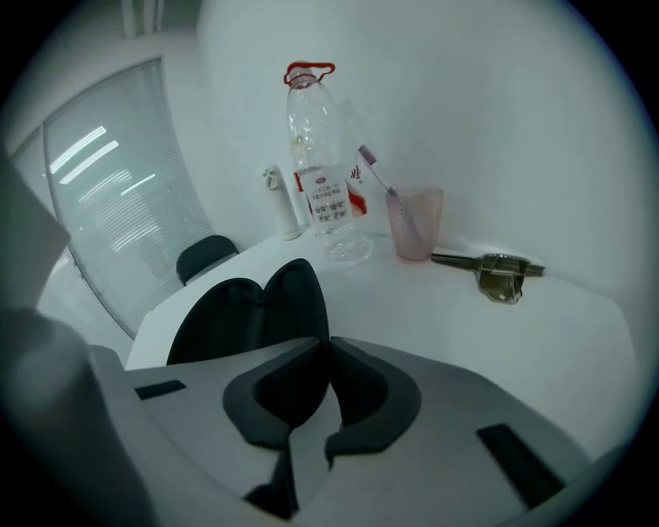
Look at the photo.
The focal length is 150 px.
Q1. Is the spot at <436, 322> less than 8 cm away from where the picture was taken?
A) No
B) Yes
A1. A

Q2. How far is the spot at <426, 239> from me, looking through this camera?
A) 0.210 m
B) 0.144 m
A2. A

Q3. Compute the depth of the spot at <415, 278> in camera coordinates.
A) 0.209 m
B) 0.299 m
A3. A

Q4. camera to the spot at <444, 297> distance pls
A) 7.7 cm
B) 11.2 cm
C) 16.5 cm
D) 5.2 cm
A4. C

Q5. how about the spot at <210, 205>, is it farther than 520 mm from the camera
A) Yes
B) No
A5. A

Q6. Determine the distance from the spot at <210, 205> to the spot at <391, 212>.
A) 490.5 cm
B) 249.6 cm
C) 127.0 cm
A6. C

